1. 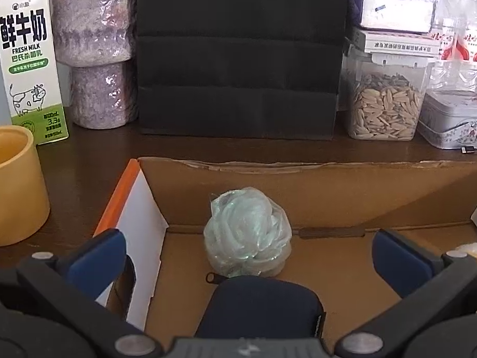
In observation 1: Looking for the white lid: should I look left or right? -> right
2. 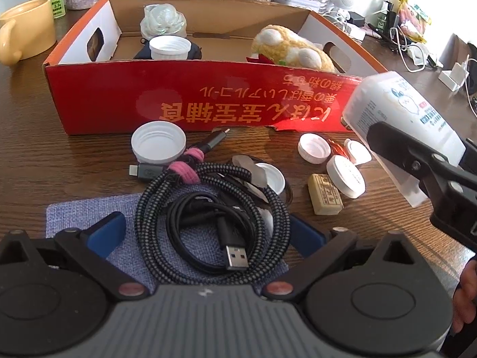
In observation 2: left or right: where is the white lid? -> left
